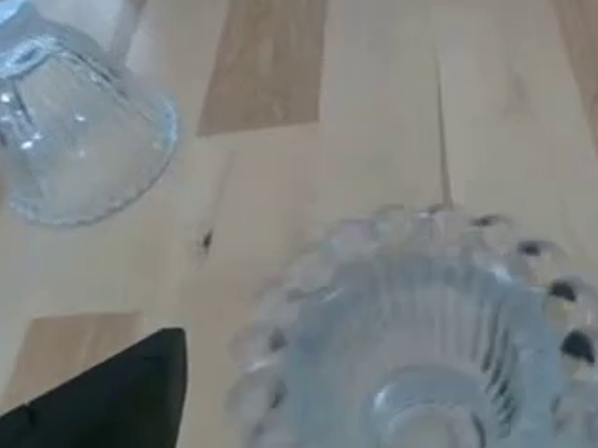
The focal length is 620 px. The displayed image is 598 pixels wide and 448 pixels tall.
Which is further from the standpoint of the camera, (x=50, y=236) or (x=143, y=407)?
(x=50, y=236)

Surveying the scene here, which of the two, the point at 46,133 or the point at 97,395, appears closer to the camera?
the point at 97,395

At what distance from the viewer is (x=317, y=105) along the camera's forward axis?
9.09 inches

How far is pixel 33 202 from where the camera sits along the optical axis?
232 millimetres

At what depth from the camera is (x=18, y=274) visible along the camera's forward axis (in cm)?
21.4

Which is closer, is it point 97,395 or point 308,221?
point 97,395

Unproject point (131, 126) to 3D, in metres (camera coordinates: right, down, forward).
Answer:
(-0.063, -0.037, 0.237)

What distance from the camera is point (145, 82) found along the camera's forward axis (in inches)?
10.37

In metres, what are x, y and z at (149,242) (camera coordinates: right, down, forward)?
(-0.050, 0.006, 0.208)

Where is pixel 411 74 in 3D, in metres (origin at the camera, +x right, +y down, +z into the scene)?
(0.041, -0.055, 0.229)

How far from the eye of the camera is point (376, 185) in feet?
0.653

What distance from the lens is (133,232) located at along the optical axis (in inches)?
8.39

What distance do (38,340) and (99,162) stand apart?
71mm

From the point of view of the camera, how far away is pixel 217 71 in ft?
0.856

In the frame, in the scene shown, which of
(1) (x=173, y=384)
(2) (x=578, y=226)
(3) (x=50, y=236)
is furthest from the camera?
(3) (x=50, y=236)

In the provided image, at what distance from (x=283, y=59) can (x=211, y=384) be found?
5.56 inches

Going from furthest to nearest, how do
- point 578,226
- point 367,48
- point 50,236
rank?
1. point 367,48
2. point 50,236
3. point 578,226

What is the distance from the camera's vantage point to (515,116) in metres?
0.203

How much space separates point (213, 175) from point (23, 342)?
0.082 meters

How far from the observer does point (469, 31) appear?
237 mm

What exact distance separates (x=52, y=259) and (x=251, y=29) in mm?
131

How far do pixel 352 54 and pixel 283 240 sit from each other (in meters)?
0.092
